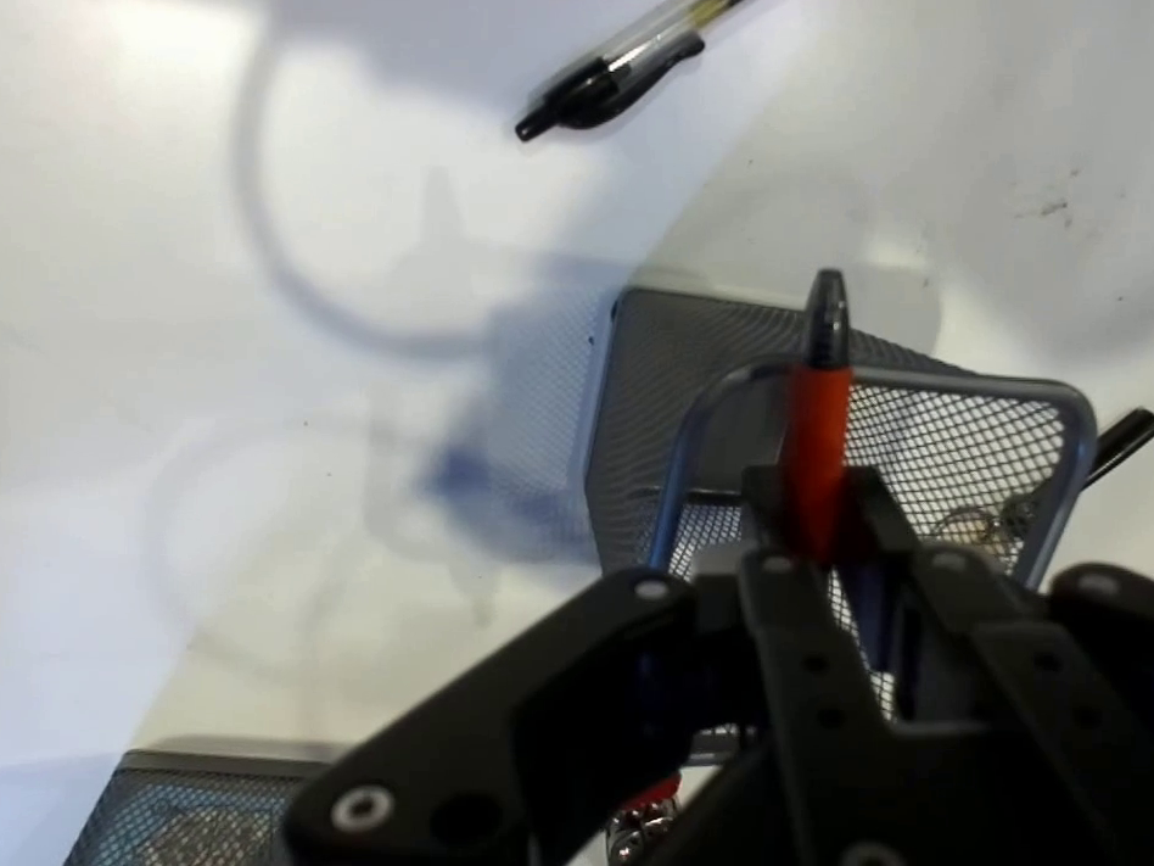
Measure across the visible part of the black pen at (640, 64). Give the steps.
True size ≈ 1.5 cm
Endpoints: (620, 34), (654, 84)
Size in the image = √((654 - 620)² + (84 - 34)²) = 60 px
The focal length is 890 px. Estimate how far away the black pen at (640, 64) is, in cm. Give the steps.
Distance from the camera = focal length × true size / size in the image = 890 × 1.5 / 60 = 22.2 cm
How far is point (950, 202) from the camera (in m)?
0.282
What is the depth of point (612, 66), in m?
0.234
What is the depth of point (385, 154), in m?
0.233
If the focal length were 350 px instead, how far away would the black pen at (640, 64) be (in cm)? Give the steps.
Distance from the camera = focal length × true size / size in the image = 350 × 1.5 / 60 = 8.8 cm
